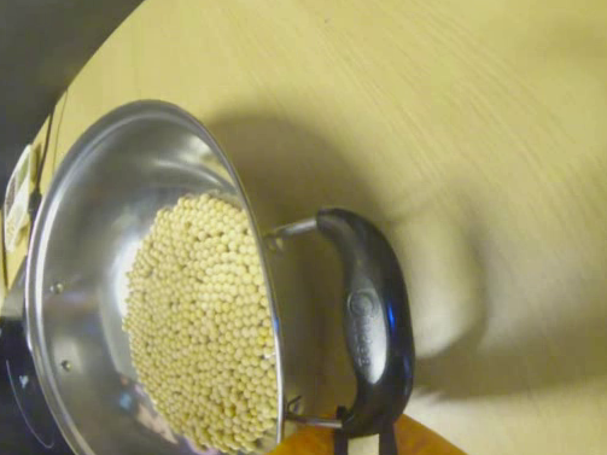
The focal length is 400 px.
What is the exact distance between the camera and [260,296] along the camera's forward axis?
8.48 inches

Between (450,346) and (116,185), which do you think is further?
(116,185)

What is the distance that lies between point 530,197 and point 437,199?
1.71 inches

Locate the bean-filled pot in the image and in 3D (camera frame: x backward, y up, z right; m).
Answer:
[149,298], at (-0.271, -0.058, -0.118)

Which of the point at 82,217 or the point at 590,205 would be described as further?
the point at 82,217

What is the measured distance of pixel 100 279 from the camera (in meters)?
0.290

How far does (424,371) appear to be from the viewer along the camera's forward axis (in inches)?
6.32

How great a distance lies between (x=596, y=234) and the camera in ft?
0.418

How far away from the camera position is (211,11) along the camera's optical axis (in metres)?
0.314

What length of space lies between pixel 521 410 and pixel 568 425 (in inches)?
0.97

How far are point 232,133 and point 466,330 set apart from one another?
7.95 inches

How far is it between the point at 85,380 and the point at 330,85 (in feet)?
1.013

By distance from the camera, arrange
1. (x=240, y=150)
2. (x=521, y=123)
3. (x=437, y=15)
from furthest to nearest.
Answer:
(x=240, y=150)
(x=437, y=15)
(x=521, y=123)

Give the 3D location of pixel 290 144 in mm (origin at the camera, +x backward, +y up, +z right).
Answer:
(-226, 56, -9)

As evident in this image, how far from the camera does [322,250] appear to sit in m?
0.200

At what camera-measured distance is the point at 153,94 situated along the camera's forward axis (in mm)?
335

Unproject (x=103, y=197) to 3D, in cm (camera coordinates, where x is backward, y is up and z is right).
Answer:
(-26.8, 2.9, -15.4)

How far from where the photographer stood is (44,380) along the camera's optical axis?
0.239 metres
